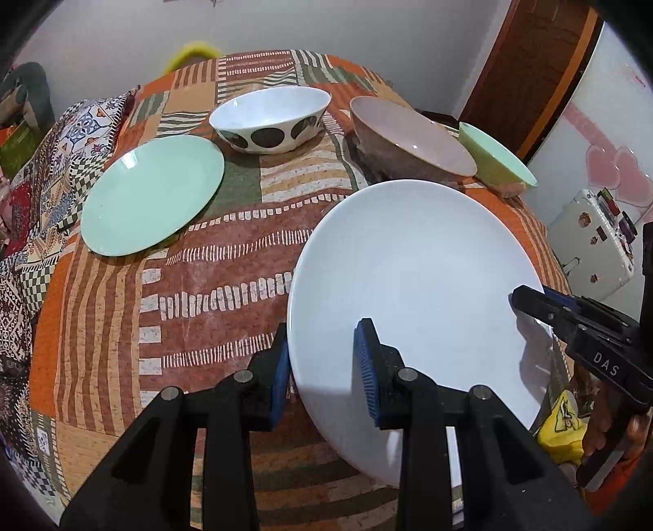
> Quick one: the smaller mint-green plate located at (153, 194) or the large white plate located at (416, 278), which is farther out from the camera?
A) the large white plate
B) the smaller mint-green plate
B) the smaller mint-green plate
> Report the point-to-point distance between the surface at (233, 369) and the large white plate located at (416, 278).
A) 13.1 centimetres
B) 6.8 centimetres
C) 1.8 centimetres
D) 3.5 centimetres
A) 13.1 centimetres
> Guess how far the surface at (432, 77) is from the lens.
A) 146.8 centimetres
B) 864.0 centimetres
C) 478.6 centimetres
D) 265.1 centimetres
A) 146.8 centimetres
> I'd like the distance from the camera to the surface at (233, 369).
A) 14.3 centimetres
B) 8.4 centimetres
A) 14.3 centimetres
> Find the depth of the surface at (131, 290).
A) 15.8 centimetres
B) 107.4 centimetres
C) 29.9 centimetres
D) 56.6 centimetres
A) 15.8 centimetres
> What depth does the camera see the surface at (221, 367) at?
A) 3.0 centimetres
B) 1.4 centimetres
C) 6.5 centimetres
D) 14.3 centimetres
D) 14.3 centimetres
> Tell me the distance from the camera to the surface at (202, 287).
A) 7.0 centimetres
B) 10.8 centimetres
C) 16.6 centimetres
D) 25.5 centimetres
C) 16.6 centimetres
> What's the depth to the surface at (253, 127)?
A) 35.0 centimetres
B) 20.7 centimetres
B) 20.7 centimetres
